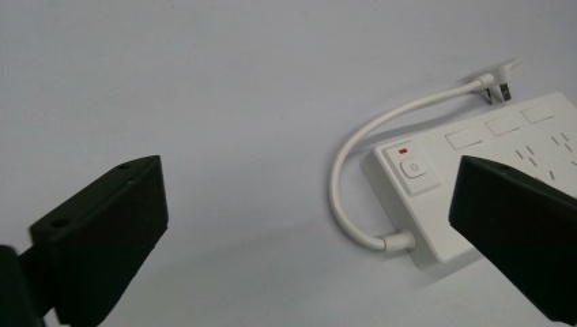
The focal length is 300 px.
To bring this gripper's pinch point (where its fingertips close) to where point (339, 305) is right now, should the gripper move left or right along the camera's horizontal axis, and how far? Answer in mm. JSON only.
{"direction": "right", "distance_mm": 21}

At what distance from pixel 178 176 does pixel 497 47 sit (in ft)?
1.22

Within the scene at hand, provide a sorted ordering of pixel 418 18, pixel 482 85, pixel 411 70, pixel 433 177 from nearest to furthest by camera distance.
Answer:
pixel 433 177, pixel 482 85, pixel 411 70, pixel 418 18

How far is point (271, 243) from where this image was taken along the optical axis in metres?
0.19

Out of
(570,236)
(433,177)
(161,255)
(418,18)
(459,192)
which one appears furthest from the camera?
(418,18)

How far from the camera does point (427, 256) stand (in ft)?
0.60

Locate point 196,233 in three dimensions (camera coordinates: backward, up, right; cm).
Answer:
(-18.4, -4.4, -5.7)

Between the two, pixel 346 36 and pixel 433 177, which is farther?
pixel 346 36

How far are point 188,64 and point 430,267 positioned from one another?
242 mm

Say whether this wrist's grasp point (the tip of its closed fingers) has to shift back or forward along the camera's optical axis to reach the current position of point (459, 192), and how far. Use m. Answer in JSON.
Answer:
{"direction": "back", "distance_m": 0.021}

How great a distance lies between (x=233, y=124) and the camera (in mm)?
227

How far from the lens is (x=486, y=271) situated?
20.3cm

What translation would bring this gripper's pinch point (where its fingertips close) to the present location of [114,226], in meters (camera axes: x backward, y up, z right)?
(0.045, -0.008, -0.050)

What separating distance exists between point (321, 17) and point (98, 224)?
12.01 inches

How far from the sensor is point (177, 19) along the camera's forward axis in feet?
0.89

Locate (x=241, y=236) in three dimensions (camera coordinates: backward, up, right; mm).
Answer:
(-188, -47, -29)

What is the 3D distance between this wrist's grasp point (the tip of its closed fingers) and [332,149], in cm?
12.2

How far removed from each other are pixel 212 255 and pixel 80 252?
0.13 meters

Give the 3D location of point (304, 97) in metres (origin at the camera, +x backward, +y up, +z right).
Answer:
(-0.251, 0.056, 0.015)

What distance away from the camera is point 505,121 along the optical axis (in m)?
0.24

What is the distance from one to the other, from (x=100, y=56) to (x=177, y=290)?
195 millimetres

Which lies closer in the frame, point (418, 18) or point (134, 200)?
point (134, 200)

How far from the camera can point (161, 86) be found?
233 millimetres

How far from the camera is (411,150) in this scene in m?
0.21

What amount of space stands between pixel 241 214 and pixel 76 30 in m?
0.21

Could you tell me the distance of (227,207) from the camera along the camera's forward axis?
19.5cm

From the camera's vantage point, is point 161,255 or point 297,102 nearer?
point 161,255
